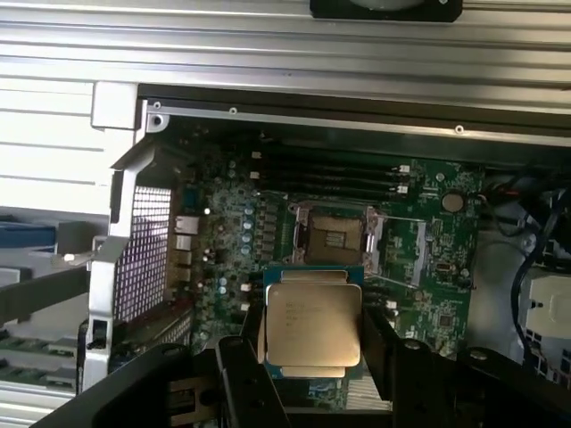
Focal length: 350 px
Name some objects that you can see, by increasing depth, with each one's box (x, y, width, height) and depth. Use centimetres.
black plastic part: [110, 171, 14, 53], 24.5 cm
green circuit board: [153, 121, 331, 235], 30.3 cm
blue plastic part: [0, 221, 56, 27], 34.7 cm
black cable: [479, 194, 47, 44], 35.8 cm
blue plastic part: [183, 188, 15, 21], 37.6 cm

